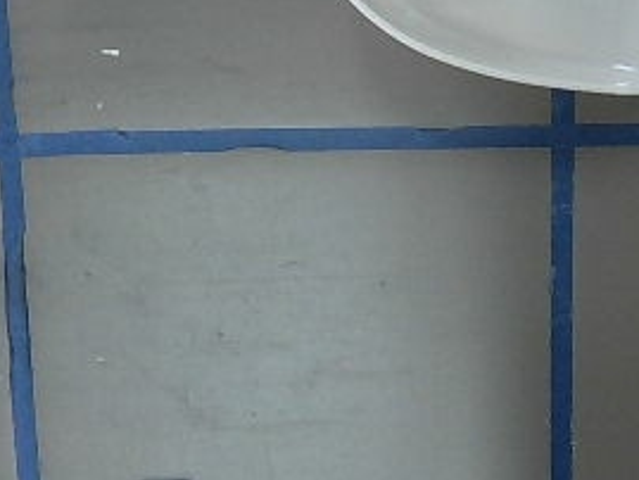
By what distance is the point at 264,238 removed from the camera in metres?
0.489

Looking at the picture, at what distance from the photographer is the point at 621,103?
46.1 centimetres

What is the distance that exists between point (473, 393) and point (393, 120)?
0.413 ft

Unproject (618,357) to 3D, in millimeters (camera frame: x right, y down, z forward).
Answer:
(132, 52, 480)

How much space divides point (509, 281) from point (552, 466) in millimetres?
87

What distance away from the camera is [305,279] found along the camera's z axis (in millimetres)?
490

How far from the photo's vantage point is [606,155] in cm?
46.6

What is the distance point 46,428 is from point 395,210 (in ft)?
0.608

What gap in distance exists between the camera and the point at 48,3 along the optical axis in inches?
19.00

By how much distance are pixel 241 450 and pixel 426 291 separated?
11.1 centimetres

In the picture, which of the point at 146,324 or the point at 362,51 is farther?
the point at 146,324

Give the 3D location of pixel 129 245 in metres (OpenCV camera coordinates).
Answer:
(-0.082, 0.002, 0.497)

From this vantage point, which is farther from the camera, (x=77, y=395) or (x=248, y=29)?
(x=77, y=395)

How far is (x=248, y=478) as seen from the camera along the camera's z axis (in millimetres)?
509

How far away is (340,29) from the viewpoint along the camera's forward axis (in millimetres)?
470

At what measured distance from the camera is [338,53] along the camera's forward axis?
472mm

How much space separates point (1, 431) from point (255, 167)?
0.166 meters

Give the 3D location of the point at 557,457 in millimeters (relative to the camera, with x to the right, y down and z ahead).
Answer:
(106, 97, 491)

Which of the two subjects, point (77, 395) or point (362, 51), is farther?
point (77, 395)

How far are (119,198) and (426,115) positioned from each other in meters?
0.137

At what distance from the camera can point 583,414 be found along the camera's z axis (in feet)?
1.594
